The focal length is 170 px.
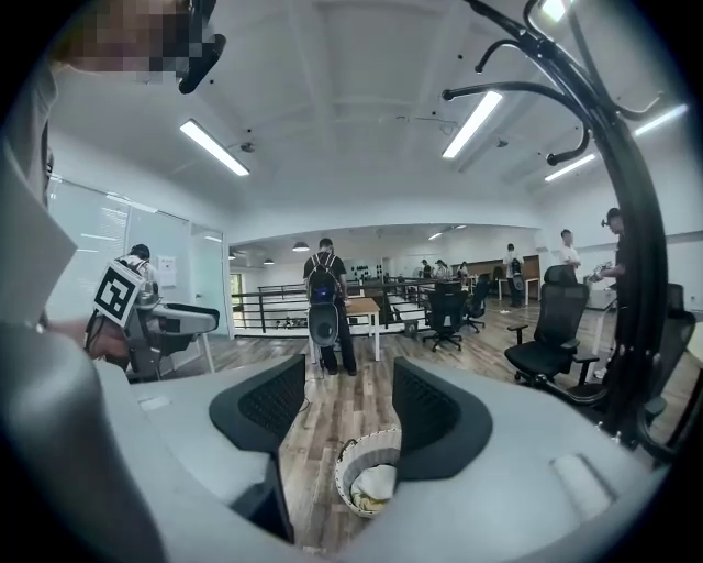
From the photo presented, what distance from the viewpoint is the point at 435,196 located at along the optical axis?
115.78 inches

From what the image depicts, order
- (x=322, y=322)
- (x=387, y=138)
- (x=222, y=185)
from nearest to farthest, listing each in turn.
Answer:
(x=322, y=322)
(x=387, y=138)
(x=222, y=185)

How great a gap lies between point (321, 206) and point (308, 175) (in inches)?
29.49

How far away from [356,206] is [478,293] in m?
2.700

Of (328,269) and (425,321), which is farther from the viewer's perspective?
(425,321)

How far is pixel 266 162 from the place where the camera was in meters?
2.731

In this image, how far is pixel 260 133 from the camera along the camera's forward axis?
2035 mm

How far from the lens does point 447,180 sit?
2.902 m

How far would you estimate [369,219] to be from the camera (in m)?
3.031

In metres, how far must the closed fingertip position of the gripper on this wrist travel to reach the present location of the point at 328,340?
1.748

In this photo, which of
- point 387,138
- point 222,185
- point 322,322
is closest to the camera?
point 322,322

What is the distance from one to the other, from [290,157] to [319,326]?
10.260 ft

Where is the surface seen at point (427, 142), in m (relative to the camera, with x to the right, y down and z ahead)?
(1.434, -2.458, 2.369)

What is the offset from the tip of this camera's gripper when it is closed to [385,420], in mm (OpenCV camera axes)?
(295, 1100, 967)

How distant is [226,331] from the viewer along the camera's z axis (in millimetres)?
3074

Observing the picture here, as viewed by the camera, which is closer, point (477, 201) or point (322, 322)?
point (322, 322)

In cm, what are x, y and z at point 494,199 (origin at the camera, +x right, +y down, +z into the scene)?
(330.5, -176.0, 284.4)

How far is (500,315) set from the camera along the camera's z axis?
299.5 cm

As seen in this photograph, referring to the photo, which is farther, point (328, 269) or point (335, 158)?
point (335, 158)

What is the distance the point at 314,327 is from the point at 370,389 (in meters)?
0.885

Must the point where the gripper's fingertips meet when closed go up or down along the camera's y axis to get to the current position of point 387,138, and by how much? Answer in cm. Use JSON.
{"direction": "up", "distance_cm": 250.0}

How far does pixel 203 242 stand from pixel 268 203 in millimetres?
1631

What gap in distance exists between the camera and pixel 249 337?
3.179 meters

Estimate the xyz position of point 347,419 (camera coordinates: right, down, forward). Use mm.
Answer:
(-13, 1180, 1127)

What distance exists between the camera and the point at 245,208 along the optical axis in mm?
3081

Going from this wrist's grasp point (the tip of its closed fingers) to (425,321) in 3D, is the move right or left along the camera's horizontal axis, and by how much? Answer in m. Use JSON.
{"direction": "right", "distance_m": 1.204}

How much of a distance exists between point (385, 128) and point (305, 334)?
4.011 metres
